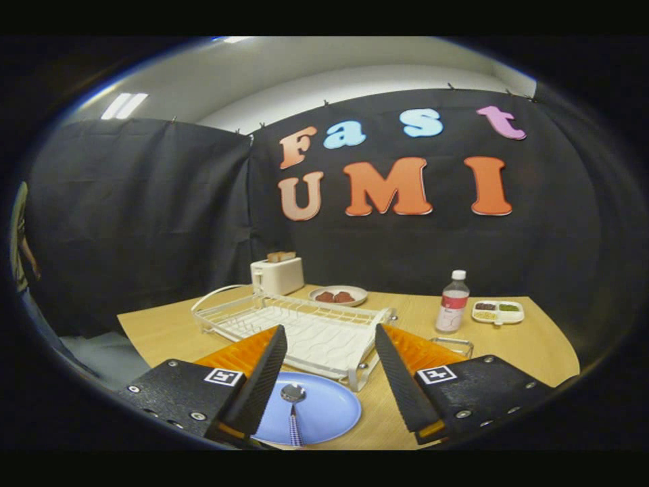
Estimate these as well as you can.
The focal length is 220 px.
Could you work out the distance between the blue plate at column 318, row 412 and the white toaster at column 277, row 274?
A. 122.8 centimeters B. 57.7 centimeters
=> B. 57.7 centimeters
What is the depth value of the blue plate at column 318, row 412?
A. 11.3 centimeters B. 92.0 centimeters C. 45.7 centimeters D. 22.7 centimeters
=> D. 22.7 centimeters
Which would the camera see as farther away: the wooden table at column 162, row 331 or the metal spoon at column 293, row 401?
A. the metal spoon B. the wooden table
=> B. the wooden table
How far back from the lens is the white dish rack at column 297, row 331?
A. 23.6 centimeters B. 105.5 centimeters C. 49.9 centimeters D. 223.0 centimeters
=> C. 49.9 centimeters
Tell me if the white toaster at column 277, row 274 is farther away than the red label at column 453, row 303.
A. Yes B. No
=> A. Yes
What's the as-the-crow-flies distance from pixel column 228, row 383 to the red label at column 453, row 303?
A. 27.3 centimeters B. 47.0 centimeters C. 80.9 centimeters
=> B. 47.0 centimeters
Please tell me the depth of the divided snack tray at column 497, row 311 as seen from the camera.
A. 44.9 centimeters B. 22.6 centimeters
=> A. 44.9 centimeters
